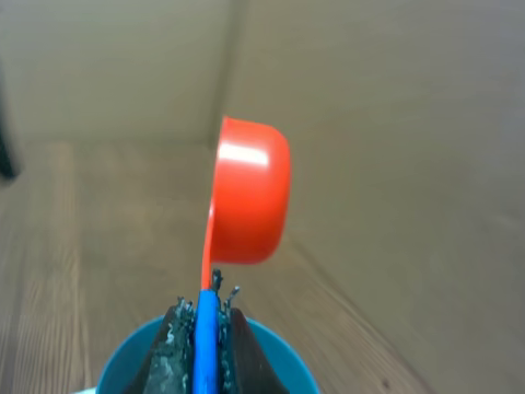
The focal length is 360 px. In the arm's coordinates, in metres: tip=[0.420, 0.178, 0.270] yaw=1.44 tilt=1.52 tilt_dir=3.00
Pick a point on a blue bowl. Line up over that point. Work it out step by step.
Blue bowl: at (126, 360)
Going straight down, the gripper lands at: (216, 325)
Offset right in the image ≈ -0.041 m
Offset up in the image ≈ 0.130 m (measured in the arm's xy plane; from this camera angle, the point appears below the landing spot)
Image right, in the arm's axes = (cos(yaw), sin(yaw)) = (cos(1.44), sin(1.44)) = (0.130, 0.991)
Image up, in the arm's axes = (-sin(yaw), cos(yaw)) = (-0.991, 0.130)
Move = offset right * image right + offset up * image up = -0.041 * (0.130, 0.991) + 0.130 * (-0.991, 0.130) = (-0.134, -0.024) m
Goal = tip + move = (0.420, 0.178) + (-0.134, -0.024) = (0.286, 0.154) m
Length of the move = sqrt((-0.134)^2 + (-0.024)^2) = 0.136 m
Lined up to begin with (within 0.02 m)? 0.136 >= 0.02, so no
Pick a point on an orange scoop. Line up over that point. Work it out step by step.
Orange scoop: at (253, 162)
Going straight down, the gripper lands at: (216, 325)
Offset right in the image ≈ 0.008 m
Offset up in the image ≈ 0.055 m
Image right, in the arm's axes = (cos(yaw), sin(yaw)) = (cos(1.44), sin(1.44)) = (0.130, 0.991)
Image up, in the arm's axes = (-sin(yaw), cos(yaw)) = (-0.991, 0.130)
Move = offset right * image right + offset up * image up = 0.008 * (0.130, 0.991) + 0.055 * (-0.991, 0.130) = (-0.053, 0.015) m
Goal = tip + move = (0.420, 0.178) + (-0.053, 0.015) = (0.367, 0.193) m
Length of the move = sqrt((-0.053)^2 + 0.015^2) = 0.055 m
Lined up to begin with (within 0.02 m)? 0.055 >= 0.02, so no
